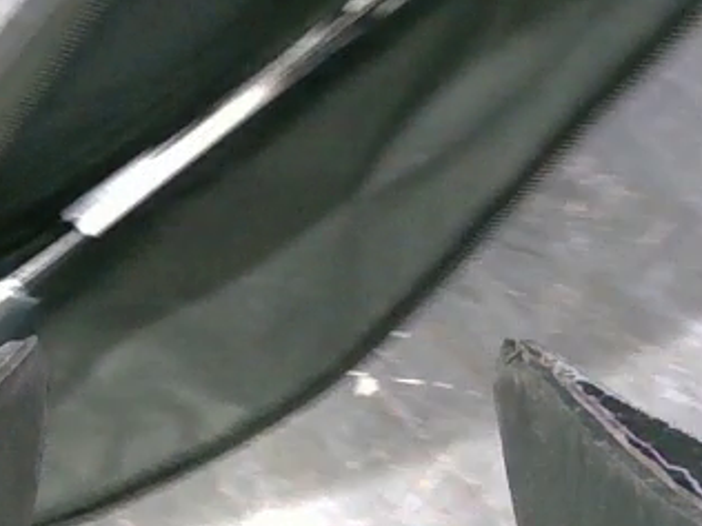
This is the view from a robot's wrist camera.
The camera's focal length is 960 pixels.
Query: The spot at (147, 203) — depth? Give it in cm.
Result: 39.4 cm.
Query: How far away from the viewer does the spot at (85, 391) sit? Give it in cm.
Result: 39.7 cm.
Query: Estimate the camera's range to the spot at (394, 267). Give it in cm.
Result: 40.1 cm.
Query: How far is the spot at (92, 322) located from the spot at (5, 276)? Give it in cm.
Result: 4.0 cm.
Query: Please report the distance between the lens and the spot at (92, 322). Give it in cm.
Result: 39.8 cm.
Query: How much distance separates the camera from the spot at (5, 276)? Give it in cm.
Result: 38.8 cm.
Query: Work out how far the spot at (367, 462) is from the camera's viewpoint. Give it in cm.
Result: 38.2 cm.
